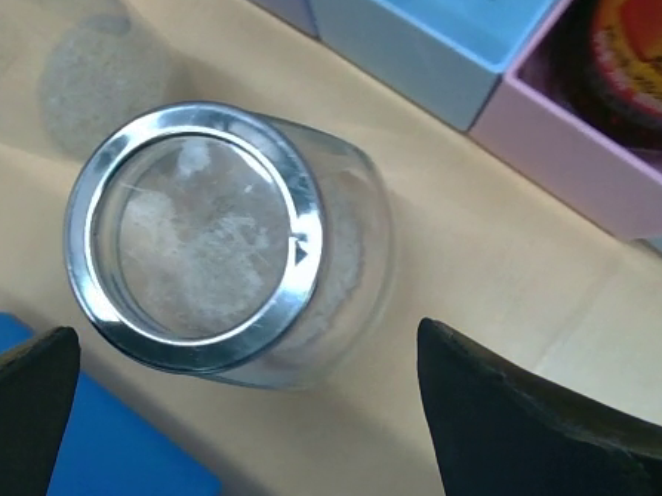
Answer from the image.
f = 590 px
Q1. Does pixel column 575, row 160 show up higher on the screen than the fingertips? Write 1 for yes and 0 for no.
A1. 1

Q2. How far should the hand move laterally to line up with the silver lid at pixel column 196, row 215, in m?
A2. 0.012 m to the left

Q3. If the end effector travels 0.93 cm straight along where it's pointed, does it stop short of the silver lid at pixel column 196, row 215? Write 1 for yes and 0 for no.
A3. 1

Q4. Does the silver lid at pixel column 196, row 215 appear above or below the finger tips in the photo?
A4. above

